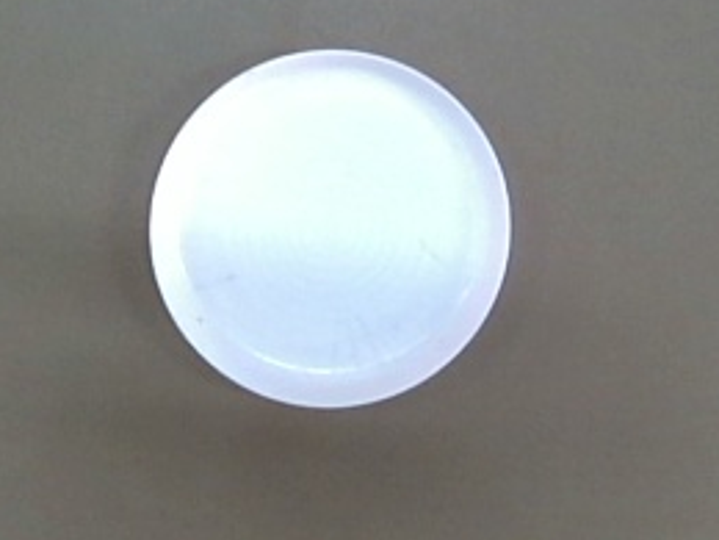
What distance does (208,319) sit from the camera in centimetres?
56.5

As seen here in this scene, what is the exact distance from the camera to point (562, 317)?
1.927 ft

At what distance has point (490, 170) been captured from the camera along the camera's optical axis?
0.56 metres

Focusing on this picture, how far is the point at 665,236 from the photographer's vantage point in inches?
23.00

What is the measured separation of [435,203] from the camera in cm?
56.6

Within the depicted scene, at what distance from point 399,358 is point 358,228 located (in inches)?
2.92

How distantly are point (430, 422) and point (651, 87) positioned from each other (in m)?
0.21

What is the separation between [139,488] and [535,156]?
280 millimetres

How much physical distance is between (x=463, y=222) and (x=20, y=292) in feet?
0.78

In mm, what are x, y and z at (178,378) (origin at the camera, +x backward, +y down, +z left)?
(-576, 58, 98)

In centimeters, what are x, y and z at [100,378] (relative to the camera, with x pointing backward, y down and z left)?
(-57.3, 5.8, 13.9)

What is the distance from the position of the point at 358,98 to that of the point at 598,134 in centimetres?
13.0

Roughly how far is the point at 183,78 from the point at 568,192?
211mm

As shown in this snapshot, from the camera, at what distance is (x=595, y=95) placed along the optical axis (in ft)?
1.86

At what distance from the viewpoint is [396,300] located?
57.5 cm

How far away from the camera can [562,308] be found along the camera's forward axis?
1.925ft

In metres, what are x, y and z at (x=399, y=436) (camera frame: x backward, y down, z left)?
(-0.592, 0.092, -0.022)

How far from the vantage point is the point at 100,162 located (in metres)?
0.55

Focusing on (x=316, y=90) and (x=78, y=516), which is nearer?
(x=316, y=90)
